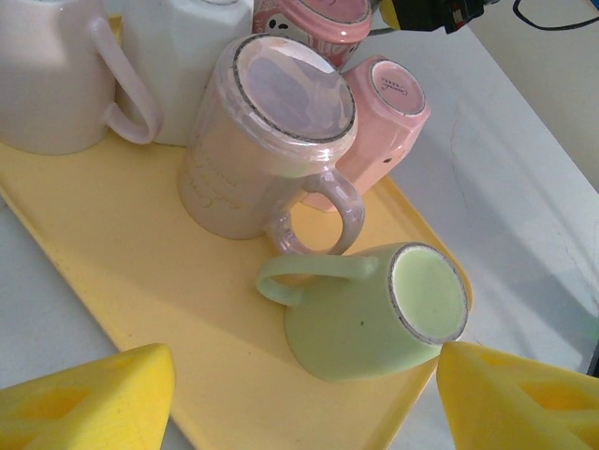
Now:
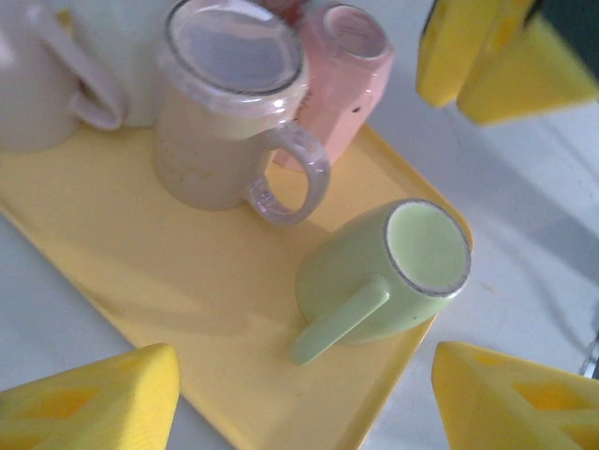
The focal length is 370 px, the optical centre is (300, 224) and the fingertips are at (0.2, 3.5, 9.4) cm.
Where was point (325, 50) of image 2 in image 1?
[368, 100]
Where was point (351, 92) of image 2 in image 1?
[386, 144]
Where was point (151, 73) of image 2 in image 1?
[202, 99]
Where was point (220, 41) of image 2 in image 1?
[280, 83]
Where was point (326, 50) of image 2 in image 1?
[369, 100]
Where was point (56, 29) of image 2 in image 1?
[113, 41]
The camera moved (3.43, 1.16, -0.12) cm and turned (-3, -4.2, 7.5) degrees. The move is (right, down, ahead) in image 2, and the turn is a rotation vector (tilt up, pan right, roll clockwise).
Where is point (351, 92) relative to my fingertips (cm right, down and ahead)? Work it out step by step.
In image 1: (386, 144)
Lens distortion: small
Corrected for the turn = (386, 144) rotated by (3, 4.2, -7.5) degrees = (404, 109)
Shift in x = 404 − 351 = 53 px
Pixels from centre = 404 − 300 = 104 px
Depth = (focal length × move right − pixels from centre × move ahead) / shift = (370 × 3.43 − 104 × (-0.12)) / 53 = (1269.1 − (-12.48)) / 53 = 1281.58 / 53 = 24.2 cm
Right of the camera = (x − centre x) × depth / focal length = (351 − 300) × 24.2 / 370 = 3.3 cm
Down from the camera = (y − centre y) × depth / focal length = (92 − 224) × 24.2 / 370 = -8.6 cm
Offset = (right, down, depth) − fingertips = (3.3, -8.6, 24.2) − (0.2, 3.5, 9.4) = (3.1, -12.1, 14.8) cm
If I closed now, would that point be between the fingertips? no
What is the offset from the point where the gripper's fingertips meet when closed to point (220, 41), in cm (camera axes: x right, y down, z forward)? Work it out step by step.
In image 1: (280, 83)
Lens distortion: small
Corrected for the turn = (280, 83) rotated by (3, 4.2, -7.5) degrees = (287, 63)
Shift in x = 287 − 220 = 67 px
Pixels from centre = 287 − 300 = -13 px
Depth = (focal length × move right − pixels from centre × move ahead) / shift = (370 × 3.43 − (-13) × (-0.12)) / 67 = (1269.1 − 1.56) / 67 = 1267.54 / 67 = 18.9 cm
Right of the camera = (x − centre x) × depth / focal length = (220 − 300) × 18.9 / 370 = -4.1 cm
Down from the camera = (y − centre y) × depth / focal length = (41 − 224) × 18.9 / 370 = -9.3 cm
Offset = (right, down, depth) − fingertips = (-4.1, -9.3, 18.9) − (0.2, 3.5, 9.4) = (-4.3, -12.8, 9.5) cm
If I closed now, would that point be between the fingertips? no
